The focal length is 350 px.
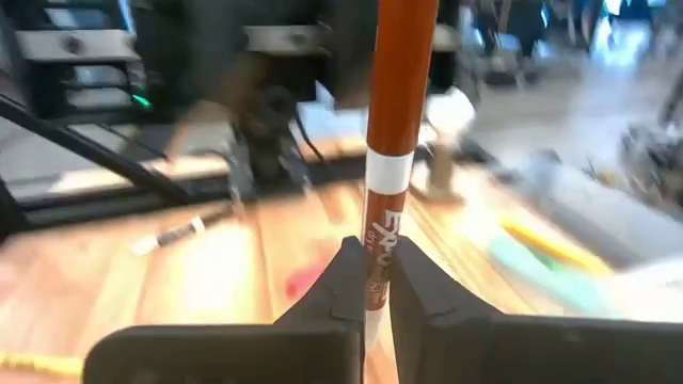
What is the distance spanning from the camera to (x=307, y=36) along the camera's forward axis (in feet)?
0.511

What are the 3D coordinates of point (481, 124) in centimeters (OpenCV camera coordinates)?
(125.0, -61.1, 303.4)

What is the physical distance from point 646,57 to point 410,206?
18.202ft

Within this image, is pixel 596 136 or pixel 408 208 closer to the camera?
pixel 408 208

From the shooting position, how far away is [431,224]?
18.27 inches

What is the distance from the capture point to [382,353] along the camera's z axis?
30.7cm

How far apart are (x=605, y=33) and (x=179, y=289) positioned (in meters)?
5.591

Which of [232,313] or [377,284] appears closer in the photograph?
[377,284]

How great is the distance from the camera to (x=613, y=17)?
163.28 inches

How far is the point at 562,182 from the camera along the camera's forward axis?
1.477ft

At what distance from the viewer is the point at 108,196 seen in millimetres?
511

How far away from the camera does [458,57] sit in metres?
0.181

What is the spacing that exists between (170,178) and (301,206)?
19.4cm

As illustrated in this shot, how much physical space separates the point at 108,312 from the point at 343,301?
38.5cm

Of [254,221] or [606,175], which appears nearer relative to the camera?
[254,221]

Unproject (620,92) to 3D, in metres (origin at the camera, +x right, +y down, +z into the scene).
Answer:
(3.001, -1.085, 3.665)

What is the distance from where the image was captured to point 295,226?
0.468 metres

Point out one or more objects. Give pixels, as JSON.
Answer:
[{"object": "orange-red marker", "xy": [400, 86]}, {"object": "white band", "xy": [388, 173]}]
